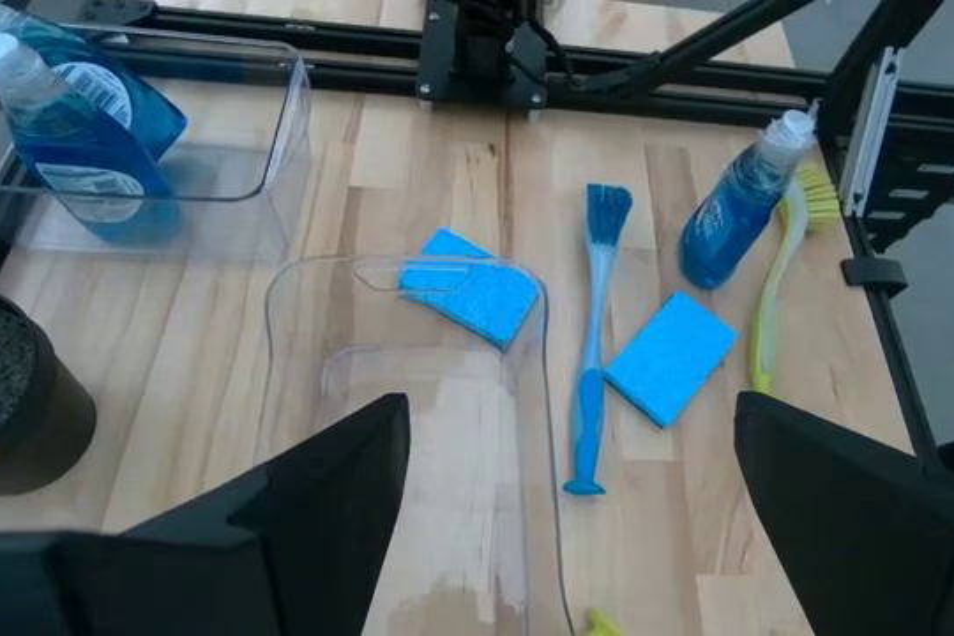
[request] Should a stitched panorama frame go on the right or left edge to reveal more space on the side of the gripper opposite the blue sponge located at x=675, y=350? Answer in JSON.
[reply] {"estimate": "left"}
[request] Which half of the picture would contain the bottle located at x=726, y=223, right or left, after a flip that keeps the top and bottom edges where they are? Answer in JSON.
[reply] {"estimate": "left"}
[request] A curtain is lowered over the photo from its top edge. Which of the bottle located at x=726, y=223 or the blue sponge gets covered first? Answer in JSON.
[reply] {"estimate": "the bottle"}
